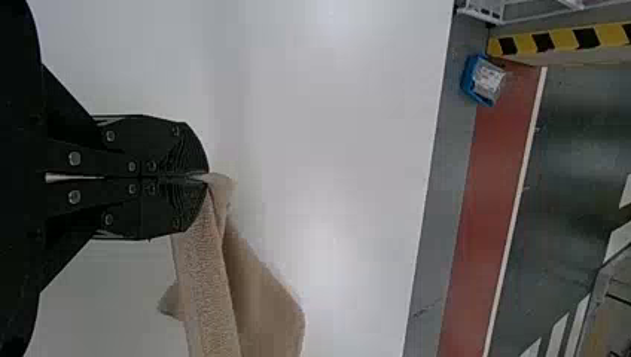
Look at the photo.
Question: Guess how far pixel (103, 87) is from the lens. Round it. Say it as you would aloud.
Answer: twenty-eight centimetres

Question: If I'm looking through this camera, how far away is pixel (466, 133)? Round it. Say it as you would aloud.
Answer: two hundred six centimetres

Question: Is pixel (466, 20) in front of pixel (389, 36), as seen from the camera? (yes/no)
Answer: no

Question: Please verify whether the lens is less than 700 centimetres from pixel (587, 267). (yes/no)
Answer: yes

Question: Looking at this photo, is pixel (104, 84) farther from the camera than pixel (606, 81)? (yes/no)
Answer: no

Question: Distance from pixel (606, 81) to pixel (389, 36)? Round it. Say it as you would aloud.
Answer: four hundred twenty-nine centimetres

